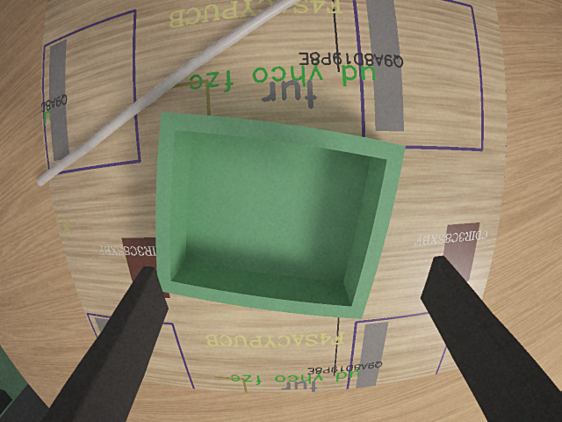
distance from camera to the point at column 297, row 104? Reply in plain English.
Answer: The distance from the camera to the point at column 297, row 104 is 0.137 m.
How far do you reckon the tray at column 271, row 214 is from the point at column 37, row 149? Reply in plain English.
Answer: The segment joining the tray at column 271, row 214 and the point at column 37, row 149 has a length of 0.170 m.
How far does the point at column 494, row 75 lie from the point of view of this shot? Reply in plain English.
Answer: In camera coordinates, the point at column 494, row 75 has a depth of 0.126 m.
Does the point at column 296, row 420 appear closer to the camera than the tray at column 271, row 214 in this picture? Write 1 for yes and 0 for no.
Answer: 0
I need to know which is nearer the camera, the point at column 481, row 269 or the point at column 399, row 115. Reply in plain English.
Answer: Of the point at column 481, row 269 and the point at column 399, row 115, the camera is closer to the point at column 399, row 115.
